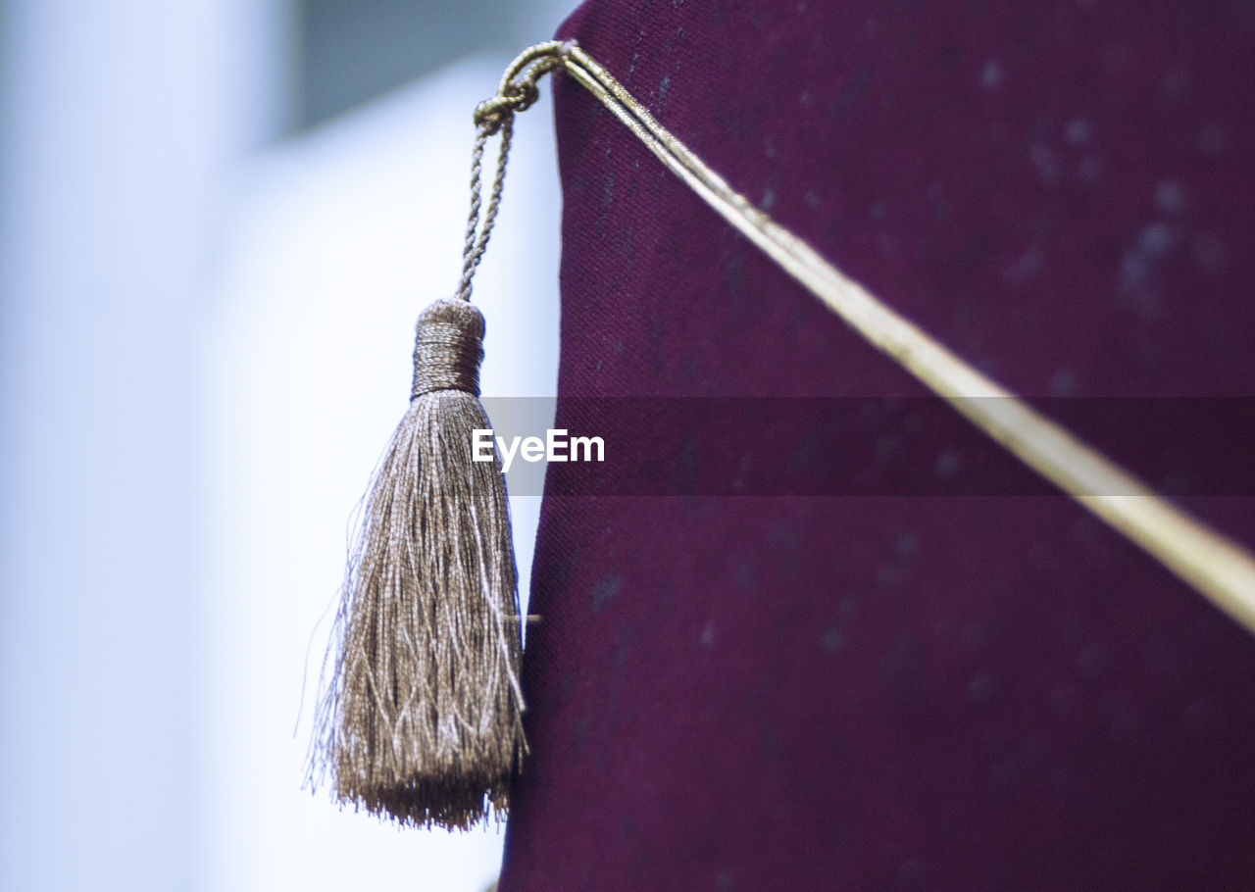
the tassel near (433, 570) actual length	111mm
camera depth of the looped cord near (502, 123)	207mm
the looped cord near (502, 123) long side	43mm
